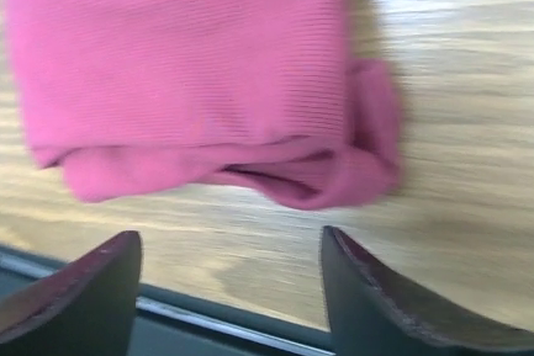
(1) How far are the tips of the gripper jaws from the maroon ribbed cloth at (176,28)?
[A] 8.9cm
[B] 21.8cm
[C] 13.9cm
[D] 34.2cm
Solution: [A]
